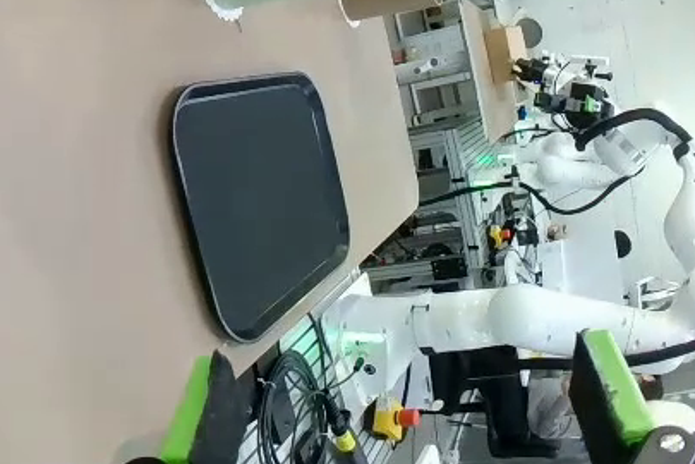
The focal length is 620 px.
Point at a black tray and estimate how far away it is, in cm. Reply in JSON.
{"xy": [261, 196], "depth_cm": 69.0}
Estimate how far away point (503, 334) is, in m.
1.011
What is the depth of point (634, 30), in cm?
461.6
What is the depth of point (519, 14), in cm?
493.7
